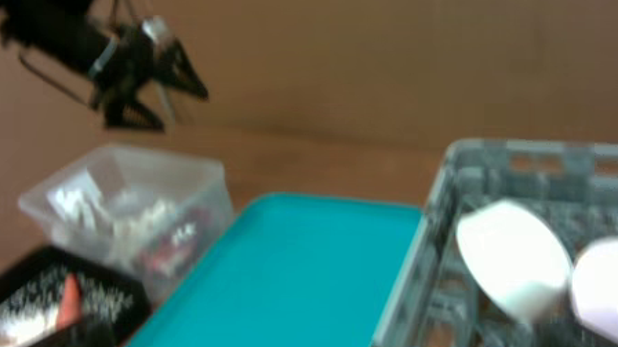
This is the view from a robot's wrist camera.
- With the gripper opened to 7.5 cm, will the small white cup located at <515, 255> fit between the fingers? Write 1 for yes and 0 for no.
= 0
